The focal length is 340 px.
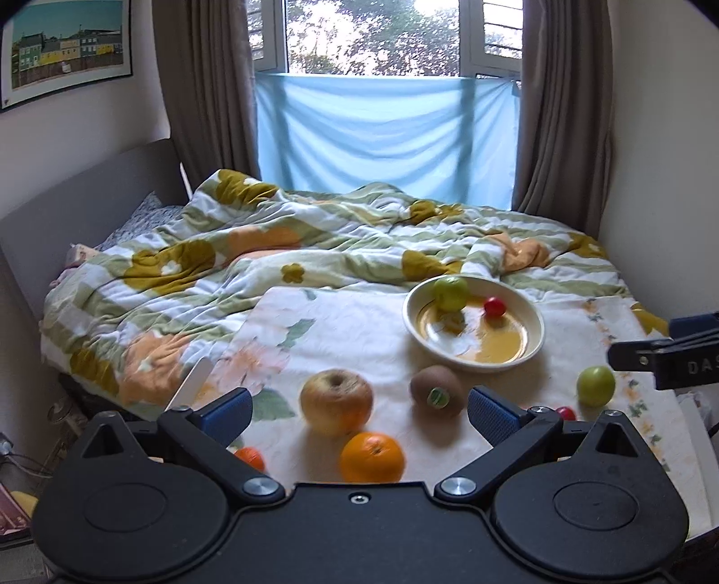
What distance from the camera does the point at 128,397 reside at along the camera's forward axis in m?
0.648

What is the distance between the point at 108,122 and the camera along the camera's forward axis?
3.220 feet

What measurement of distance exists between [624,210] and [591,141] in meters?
0.359

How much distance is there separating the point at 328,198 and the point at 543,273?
91.7 centimetres

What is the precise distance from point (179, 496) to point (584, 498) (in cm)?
8.1

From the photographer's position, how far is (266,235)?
0.999m

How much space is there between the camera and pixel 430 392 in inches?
12.87

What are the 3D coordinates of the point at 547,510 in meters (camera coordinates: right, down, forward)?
(0.036, 0.037, 0.048)

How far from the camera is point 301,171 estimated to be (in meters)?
1.615

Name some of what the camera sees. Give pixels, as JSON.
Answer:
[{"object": "small tangerine", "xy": [250, 457]}, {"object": "red fruit", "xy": [566, 413]}]

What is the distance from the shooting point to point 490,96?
1.240 meters

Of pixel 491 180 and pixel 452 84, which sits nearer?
pixel 452 84

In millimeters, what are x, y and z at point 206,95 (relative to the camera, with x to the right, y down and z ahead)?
(-711, -1013, 1189)

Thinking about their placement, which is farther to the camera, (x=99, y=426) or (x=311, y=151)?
(x=311, y=151)

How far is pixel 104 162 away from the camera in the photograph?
0.977 meters

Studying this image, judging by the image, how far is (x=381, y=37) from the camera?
3.836 feet

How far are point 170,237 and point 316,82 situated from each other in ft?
3.310

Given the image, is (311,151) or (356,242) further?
(311,151)
